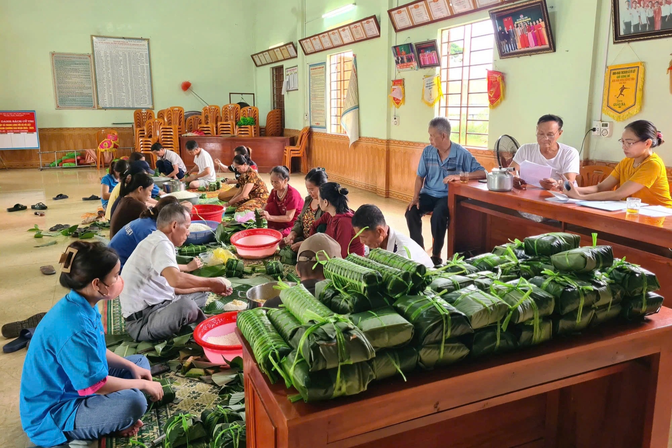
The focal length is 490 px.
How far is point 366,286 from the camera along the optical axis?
139 cm

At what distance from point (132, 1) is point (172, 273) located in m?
12.9

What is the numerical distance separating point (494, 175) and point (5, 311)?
391 cm

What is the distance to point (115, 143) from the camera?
13.1 meters

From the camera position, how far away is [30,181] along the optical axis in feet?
34.7

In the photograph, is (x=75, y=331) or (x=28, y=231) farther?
(x=28, y=231)

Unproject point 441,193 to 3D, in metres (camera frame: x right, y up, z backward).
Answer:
(1.02, 0.29, -4.73)

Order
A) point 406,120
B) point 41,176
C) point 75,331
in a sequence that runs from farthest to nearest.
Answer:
1. point 41,176
2. point 406,120
3. point 75,331

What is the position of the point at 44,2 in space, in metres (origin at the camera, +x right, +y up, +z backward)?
(-7.42, 5.65, -12.41)

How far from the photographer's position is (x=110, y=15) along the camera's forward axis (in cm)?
1316

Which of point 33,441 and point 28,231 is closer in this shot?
point 33,441

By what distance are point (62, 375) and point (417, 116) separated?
6365 mm

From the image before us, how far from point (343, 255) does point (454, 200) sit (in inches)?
55.6

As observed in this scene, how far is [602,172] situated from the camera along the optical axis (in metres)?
4.53

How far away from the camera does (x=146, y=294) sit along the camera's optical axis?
10.2 ft

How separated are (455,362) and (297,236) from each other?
3293 mm

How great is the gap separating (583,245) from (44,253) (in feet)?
17.0

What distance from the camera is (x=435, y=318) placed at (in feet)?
4.31

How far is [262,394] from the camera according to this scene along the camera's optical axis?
1.36m

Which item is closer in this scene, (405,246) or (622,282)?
(622,282)

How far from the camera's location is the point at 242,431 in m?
1.98

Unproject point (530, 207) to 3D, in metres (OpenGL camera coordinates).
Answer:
(1.37, 0.12, -3.44)

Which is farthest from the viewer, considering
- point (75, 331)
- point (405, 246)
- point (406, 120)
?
point (406, 120)
